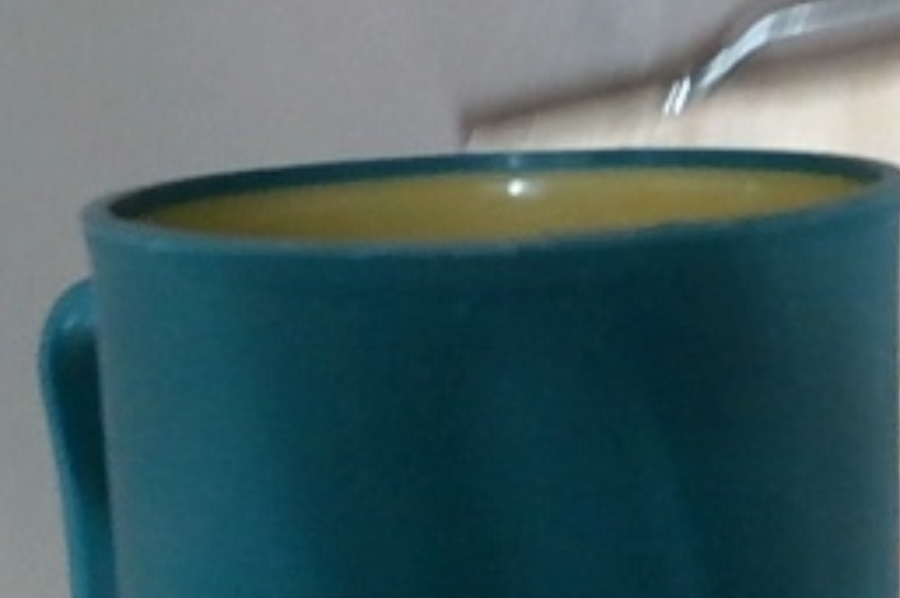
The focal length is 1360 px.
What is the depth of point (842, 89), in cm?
40.4
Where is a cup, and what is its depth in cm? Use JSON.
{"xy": [506, 540], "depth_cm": 10.1}
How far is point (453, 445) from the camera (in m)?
0.099
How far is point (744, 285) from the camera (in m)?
0.104
